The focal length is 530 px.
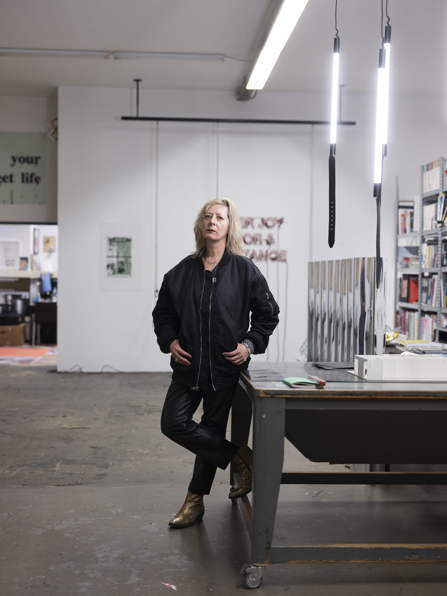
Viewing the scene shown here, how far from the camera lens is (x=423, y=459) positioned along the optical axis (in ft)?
8.21

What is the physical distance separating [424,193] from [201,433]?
158 inches

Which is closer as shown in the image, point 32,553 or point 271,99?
point 32,553

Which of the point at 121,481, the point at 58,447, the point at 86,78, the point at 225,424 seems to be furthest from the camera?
the point at 86,78

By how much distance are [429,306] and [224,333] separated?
12.0ft

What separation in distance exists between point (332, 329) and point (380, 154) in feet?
3.20

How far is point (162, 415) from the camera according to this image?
2.44m

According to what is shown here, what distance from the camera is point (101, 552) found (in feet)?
7.45

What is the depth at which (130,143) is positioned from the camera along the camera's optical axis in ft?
22.3

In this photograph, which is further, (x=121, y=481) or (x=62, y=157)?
(x=62, y=157)

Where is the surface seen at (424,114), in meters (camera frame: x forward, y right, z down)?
(7.01, 2.65, -2.42)

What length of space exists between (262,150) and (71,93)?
253 cm

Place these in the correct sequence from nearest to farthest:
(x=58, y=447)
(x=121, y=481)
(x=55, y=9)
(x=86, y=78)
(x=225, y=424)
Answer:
(x=225, y=424), (x=121, y=481), (x=58, y=447), (x=55, y=9), (x=86, y=78)

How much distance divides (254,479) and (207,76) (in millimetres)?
5500

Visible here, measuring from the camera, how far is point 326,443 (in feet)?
7.79

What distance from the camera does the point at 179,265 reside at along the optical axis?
99.3 inches

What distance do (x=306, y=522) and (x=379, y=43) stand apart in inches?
189

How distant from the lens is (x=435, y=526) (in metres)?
2.58

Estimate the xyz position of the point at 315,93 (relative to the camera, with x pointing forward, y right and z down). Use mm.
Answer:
(6918, 1200, -2664)

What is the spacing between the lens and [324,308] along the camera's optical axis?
3023 mm

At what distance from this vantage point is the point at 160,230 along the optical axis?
22.5 ft

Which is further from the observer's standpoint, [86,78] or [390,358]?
[86,78]

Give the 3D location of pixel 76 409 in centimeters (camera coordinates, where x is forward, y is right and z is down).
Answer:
(491, -136, 103)
